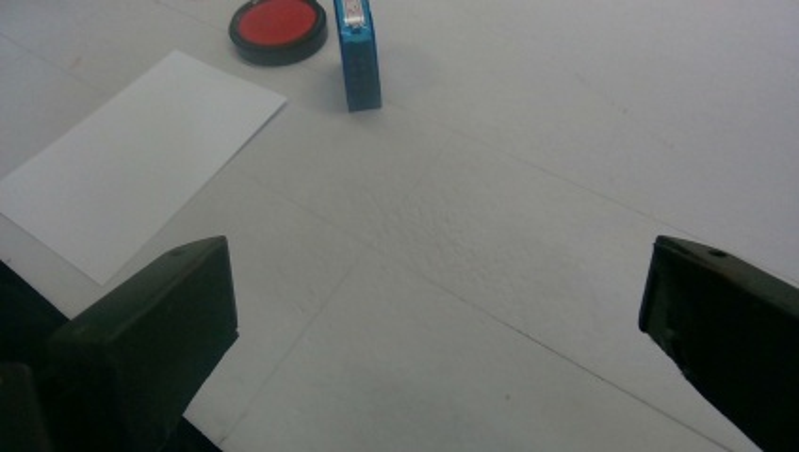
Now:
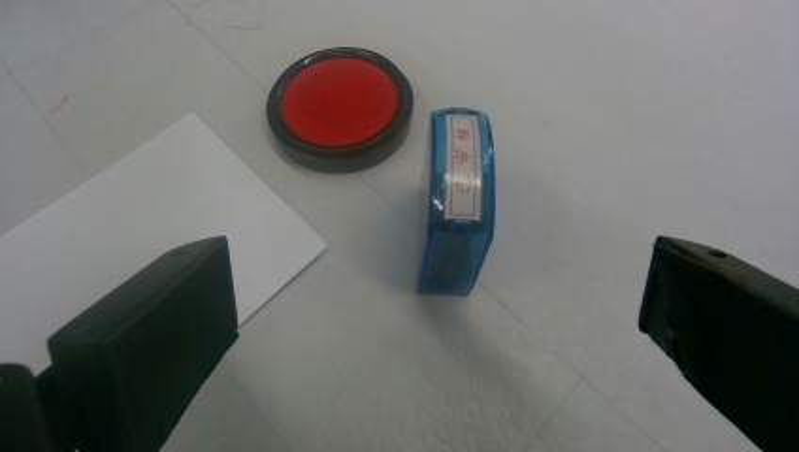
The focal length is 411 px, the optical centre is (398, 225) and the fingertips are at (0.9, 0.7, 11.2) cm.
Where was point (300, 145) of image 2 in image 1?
[255, 48]
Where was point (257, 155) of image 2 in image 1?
[227, 65]
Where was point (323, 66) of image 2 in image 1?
[263, 3]
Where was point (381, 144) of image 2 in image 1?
[310, 37]
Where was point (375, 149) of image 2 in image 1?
[307, 41]
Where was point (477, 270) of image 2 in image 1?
[377, 73]
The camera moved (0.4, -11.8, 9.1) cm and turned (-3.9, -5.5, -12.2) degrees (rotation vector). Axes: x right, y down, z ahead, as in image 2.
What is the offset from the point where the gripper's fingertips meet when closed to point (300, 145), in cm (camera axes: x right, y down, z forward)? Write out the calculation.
Same point in image 1: (255, 48)
Lens distortion: small
With the camera's turn undone = (255, 48) rotated by (3.9, 5.5, 12.2) degrees = (337, -4)
Disparity in y = -4 − 145 = -149 px
Pixels from centre = -4 − 225 = -229 px
Depth = (focal length × move down − pixels from centre × move ahead) / disparity = (411 × (-11.8) − (-229) × 9.1) / (-149) = (-4849.8 − (-2083.9)) / (-149) = -2765.9 / (-149) = 18.6 cm
Right of the camera = (x − centre x) × depth / focal length = (300 − 398) × 18.6 / 411 = -4.4 cm
Down from the camera = (y − centre y) × depth / focal length = (145 − 225) × 18.6 / 411 = -3.6 cm
From the fingertips = (right, down, depth) − fingertips = (-4.4, -3.6, 18.6) − (0.9, 0.7, 11.2) = (-5.3, -4.3, 7.4) cm
Would the fingertips close on that exact spot? no
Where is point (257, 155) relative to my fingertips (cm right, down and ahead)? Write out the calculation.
Same point in image 1: (227, 65)
Lens distortion: small
With the camera's turn undone = (227, 65) rotated by (3.9, 5.5, 12.2) degrees = (307, 9)
Disparity in y = 9 − 155 = -146 px
Pixels from centre = 9 − 225 = -216 px
Depth = (focal length × move down − pixels from centre × move ahead) / disparity = (411 × (-11.8) − (-216) × 9.1) / (-146) = (-4849.8 − (-1965.6)) / (-146) = -2884.2 / (-146) = 19.8 cm
Right of the camera = (x − centre x) × depth / focal length = (257 − 398) × 19.8 / 411 = -6.8 cm
Down from the camera = (y − centre y) × depth / focal length = (155 − 225) × 19.8 / 411 = -3.4 cm
From the fingertips = (right, down, depth) − fingertips = (-6.8, -3.4, 19.8) − (0.9, 0.7, 11.2) = (-7.7, -4.1, 8.6) cm
Would the fingertips close on that exact spot? no
